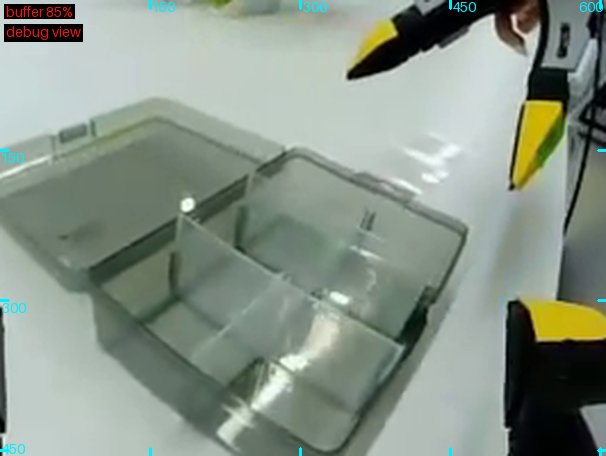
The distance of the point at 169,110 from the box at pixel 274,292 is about 0.183 metres.
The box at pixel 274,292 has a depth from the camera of 0.207 metres.
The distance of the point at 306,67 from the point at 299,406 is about 0.430 metres.
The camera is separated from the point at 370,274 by 0.284 metres.
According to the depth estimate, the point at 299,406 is 0.206 metres from the camera.
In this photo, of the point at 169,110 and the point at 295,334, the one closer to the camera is the point at 295,334.
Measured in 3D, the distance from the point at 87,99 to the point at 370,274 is 0.274 metres.
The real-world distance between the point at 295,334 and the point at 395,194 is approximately 0.098 metres.
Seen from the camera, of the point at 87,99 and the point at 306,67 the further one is the point at 306,67.
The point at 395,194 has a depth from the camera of 0.275 metres.
